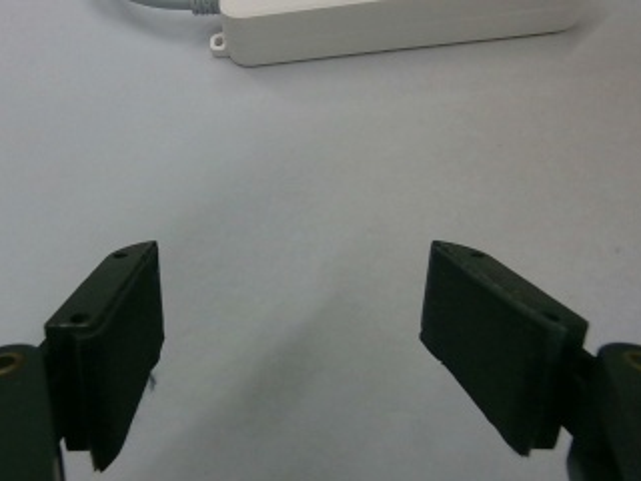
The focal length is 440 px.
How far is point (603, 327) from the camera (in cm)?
14.2
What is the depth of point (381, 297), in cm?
15.6
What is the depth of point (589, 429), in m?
0.062
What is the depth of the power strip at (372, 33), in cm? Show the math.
True span ≈ 15.2 cm
Opposite edges: (221, 33), (545, 33)
Span in the image = 545 − 221 = 324 px
Depth = focal length × true span / span in the image = 440 × 15.2 / 324 = 20.6 cm
